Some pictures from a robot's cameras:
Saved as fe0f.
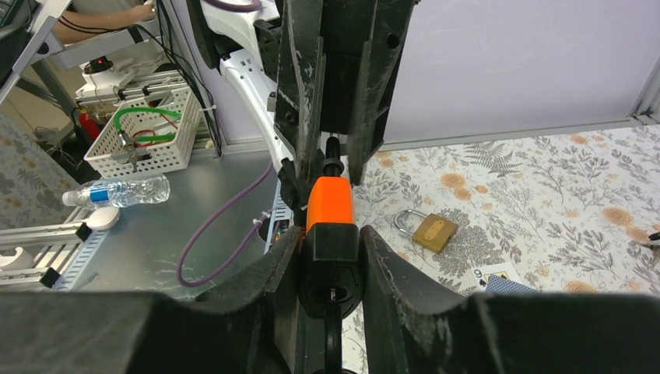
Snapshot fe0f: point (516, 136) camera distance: 73.8cm
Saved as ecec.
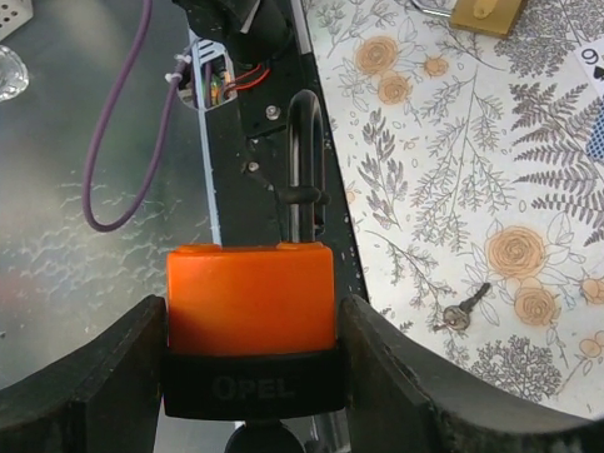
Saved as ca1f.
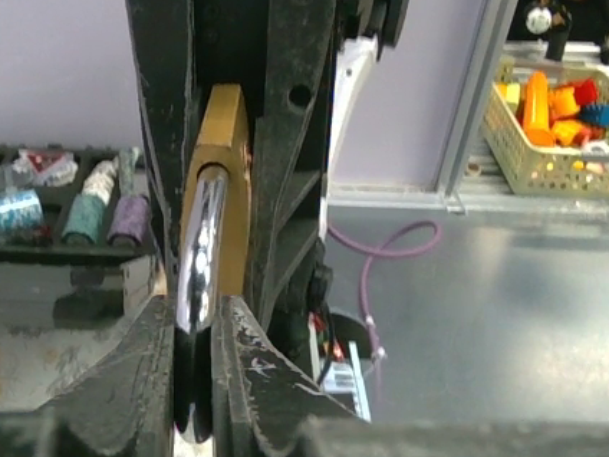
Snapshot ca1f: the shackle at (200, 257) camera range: 13.5cm
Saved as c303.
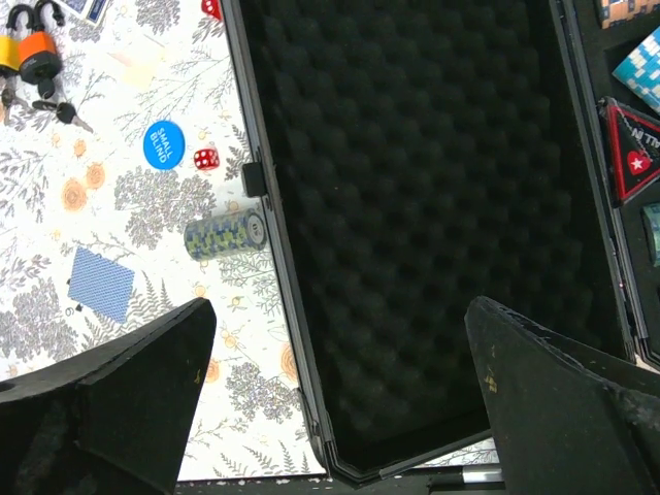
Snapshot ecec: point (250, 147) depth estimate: 51.6cm
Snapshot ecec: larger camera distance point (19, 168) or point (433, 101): Point (19, 168)
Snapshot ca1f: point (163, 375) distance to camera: 9.2cm
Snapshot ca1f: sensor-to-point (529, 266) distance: 78.9cm
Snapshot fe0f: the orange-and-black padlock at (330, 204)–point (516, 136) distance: 74.6cm
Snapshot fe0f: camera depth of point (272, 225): 62.6cm
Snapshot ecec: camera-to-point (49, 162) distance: 62.0cm
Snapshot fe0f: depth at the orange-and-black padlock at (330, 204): 12.4cm
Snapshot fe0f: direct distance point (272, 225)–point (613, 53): 80.0cm
